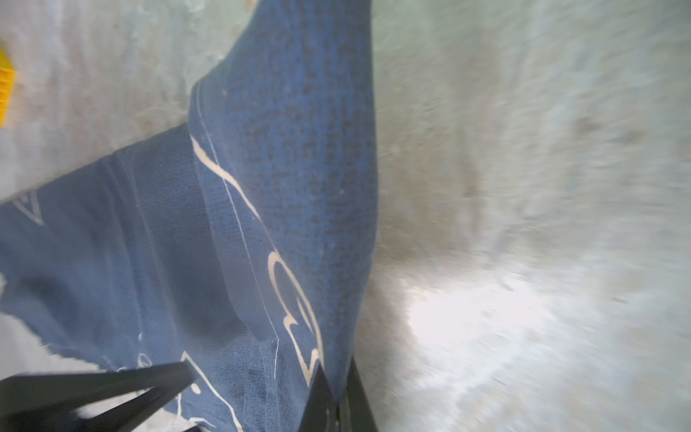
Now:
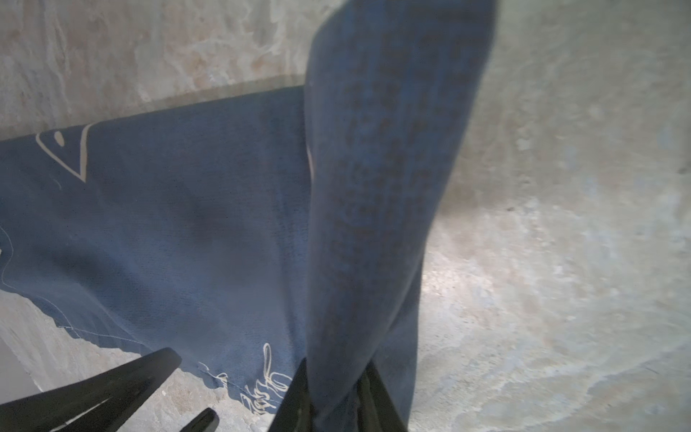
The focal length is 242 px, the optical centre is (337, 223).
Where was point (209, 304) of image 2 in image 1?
[156, 317]
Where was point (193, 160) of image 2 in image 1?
[143, 194]
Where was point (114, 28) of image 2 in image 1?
[98, 102]
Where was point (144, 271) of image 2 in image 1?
[111, 287]
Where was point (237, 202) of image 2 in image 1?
[170, 228]
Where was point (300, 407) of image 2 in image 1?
on the gripper
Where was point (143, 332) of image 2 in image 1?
[111, 343]
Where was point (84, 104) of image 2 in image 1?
[80, 155]
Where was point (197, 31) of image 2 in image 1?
[145, 101]
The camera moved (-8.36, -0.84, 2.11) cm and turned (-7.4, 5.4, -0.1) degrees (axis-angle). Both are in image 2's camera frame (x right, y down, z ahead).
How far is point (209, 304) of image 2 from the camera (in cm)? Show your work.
Same point in image 1: (156, 317)
Lens distortion: small
With the camera's turn undone = (156, 317) rotated by (7.4, -5.4, 0.1) degrees = (126, 288)
Disparity in x = 126 − 209 = -83 px
Pixels from centre = 126 − 337 = -211 px
Depth = (focal length × move right − pixels from centre × move ahead) / disparity = (242 × (-8.36) − (-211) × 2.11) / (-83) = (-2023.12 − (-445.21)) / (-83) = -1577.91 / (-83) = 19.0 cm
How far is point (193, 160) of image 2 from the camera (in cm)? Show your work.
Same point in image 1: (143, 194)
Lens distortion: small
With the camera's turn undone = (143, 194) rotated by (7.4, -5.4, 0.1) degrees = (97, 157)
Disparity in x = 97 − 193 = -96 px
Pixels from centre = 97 − 337 = -240 px
Depth = (focal length × move right − pixels from centre × move ahead) / disparity = (242 × (-8.36) − (-240) × 2.11) / (-96) = (-2023.12 − (-506.4)) / (-96) = -1516.72 / (-96) = 15.8 cm
